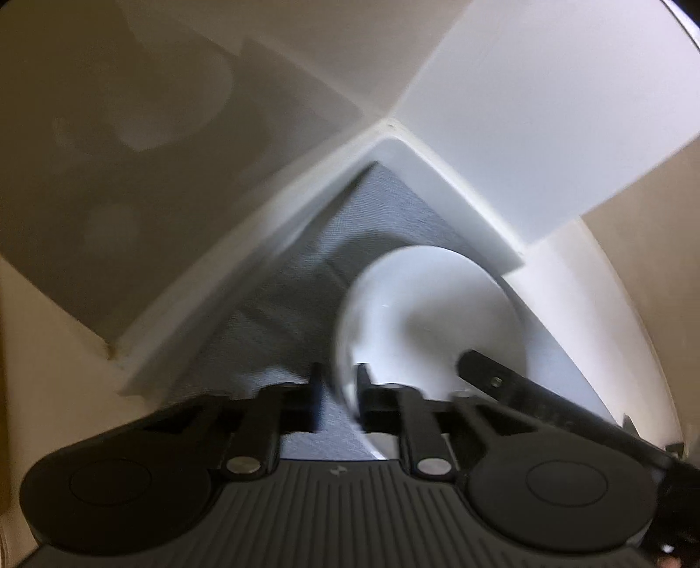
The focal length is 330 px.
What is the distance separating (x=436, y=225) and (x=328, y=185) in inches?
3.37

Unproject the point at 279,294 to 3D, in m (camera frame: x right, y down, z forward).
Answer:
(-0.033, 0.000, 0.169)

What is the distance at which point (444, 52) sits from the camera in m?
0.123

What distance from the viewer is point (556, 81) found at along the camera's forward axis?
10.3 cm

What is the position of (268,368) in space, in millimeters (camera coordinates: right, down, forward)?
(-36, 37, 156)

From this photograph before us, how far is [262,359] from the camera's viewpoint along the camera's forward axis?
0.511ft

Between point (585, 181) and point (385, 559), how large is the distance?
18.9 centimetres

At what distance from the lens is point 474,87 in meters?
0.130

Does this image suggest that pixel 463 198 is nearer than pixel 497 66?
No

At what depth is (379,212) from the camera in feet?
0.666

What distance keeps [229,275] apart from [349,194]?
0.337ft

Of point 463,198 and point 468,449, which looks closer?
point 468,449

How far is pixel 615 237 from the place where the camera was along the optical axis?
9.80 inches

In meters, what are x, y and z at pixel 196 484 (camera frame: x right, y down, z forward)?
(-0.029, 0.037, 0.052)

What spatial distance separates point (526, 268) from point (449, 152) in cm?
14.6

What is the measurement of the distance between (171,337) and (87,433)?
7.9 cm

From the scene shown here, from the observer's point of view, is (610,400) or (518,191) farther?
(610,400)

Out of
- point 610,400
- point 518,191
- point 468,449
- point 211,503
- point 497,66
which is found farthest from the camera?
point 610,400

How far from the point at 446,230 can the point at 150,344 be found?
187 millimetres

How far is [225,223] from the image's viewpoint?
0.392 feet

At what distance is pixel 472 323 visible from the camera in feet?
0.560

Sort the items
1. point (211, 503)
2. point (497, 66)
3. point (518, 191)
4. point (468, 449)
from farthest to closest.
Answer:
point (518, 191), point (497, 66), point (468, 449), point (211, 503)

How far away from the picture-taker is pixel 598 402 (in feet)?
0.858
